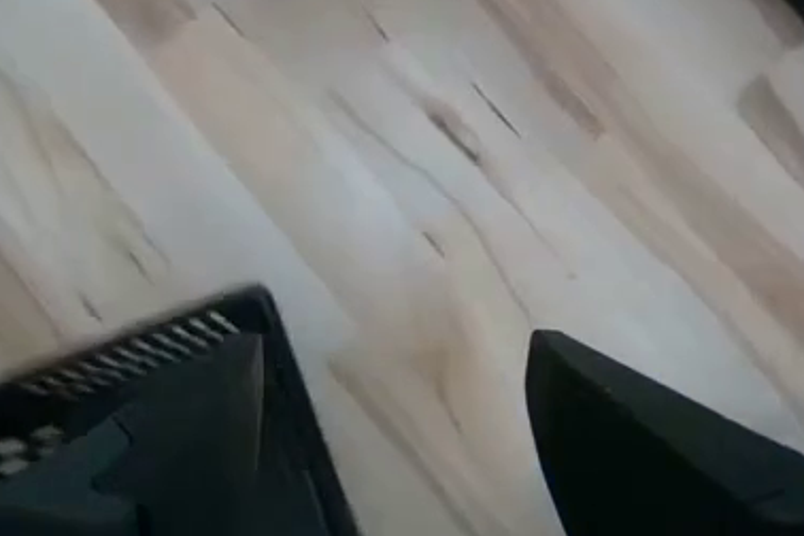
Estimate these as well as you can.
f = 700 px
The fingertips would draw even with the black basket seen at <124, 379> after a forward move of 0.128 m.
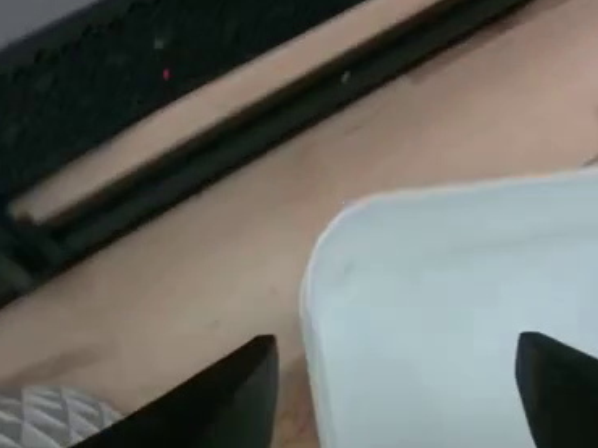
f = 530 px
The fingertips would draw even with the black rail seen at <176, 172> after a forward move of 0.146 m.
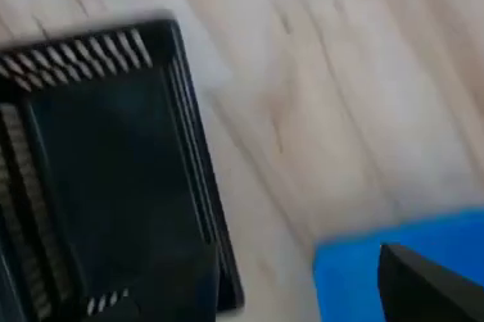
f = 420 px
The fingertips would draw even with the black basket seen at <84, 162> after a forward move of 0.150 m.
